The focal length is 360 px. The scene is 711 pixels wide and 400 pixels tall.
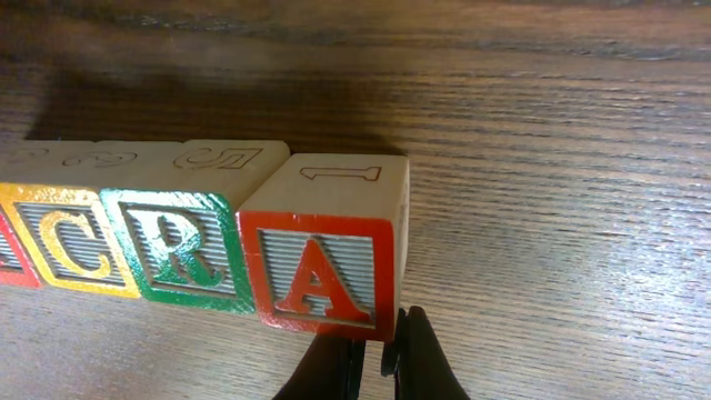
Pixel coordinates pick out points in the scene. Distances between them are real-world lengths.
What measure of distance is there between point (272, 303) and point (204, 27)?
0.07 metres

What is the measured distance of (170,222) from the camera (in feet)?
0.24

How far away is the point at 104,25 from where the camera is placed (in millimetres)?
89

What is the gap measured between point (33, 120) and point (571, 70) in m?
0.15

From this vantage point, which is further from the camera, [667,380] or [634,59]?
[667,380]

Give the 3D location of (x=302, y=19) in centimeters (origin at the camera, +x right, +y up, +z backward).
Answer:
(-1.1, 3.9, -7.9)

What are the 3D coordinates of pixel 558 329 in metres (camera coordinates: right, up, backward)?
(0.058, -0.037, -0.101)

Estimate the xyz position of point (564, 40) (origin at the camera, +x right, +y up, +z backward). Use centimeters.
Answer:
(4.1, 3.1, -7.0)

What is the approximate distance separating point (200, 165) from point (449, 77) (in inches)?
2.28

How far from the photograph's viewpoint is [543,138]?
79 mm

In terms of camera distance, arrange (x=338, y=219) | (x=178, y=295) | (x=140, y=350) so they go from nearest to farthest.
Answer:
(x=338, y=219), (x=178, y=295), (x=140, y=350)

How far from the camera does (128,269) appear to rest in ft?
0.27

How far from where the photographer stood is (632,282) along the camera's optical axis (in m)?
0.09

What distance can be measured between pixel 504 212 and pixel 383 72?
0.04 meters

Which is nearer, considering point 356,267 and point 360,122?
point 356,267

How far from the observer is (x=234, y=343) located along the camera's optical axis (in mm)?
137

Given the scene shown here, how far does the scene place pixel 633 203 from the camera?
0.08 meters

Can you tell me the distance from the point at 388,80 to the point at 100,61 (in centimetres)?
7.7

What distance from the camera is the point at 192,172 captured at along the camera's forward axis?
0.08 meters

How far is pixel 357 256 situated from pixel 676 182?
7.1 centimetres

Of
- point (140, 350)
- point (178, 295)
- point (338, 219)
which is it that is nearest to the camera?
point (338, 219)

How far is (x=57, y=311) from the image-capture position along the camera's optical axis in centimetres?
15.4
